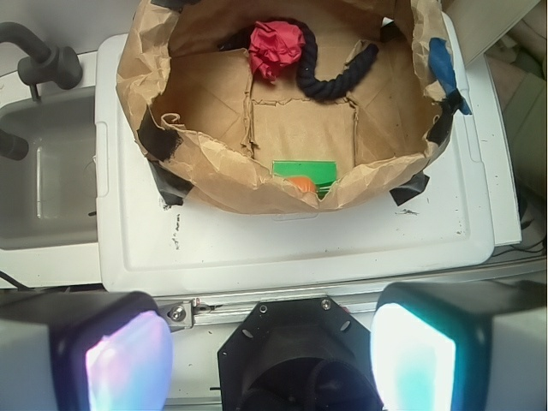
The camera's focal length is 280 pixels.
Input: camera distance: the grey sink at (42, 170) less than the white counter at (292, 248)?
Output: No
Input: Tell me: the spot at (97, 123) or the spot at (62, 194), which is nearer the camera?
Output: spot at (97, 123)
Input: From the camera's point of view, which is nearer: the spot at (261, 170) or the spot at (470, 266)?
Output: spot at (261, 170)
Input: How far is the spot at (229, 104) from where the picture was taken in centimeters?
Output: 29.3
